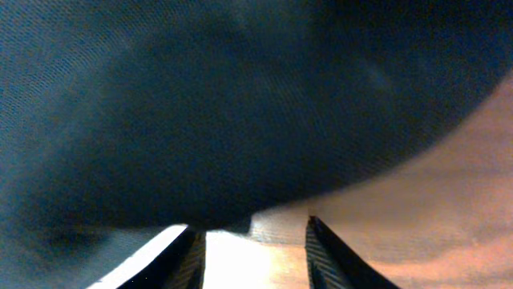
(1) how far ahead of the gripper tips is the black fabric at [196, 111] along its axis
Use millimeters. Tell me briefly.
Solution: Looks like 24 mm.
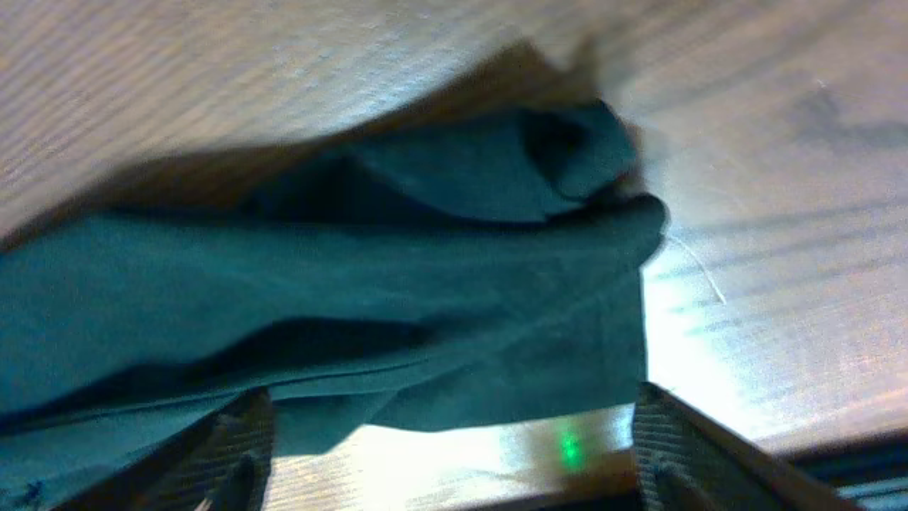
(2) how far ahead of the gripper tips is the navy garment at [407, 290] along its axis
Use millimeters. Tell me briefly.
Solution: Looks like 90 mm.
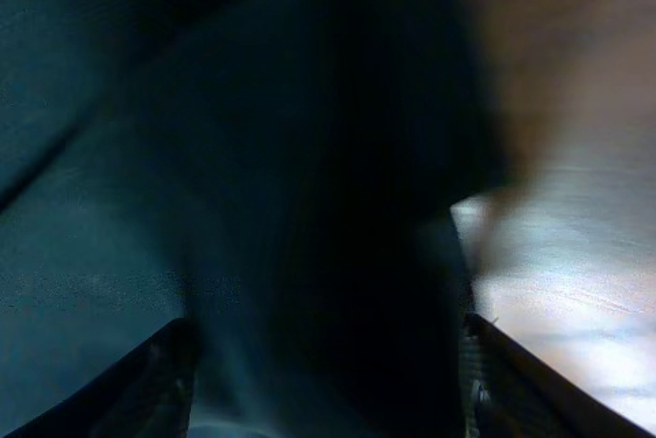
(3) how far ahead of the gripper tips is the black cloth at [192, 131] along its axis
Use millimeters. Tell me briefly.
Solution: Looks like 24 mm.
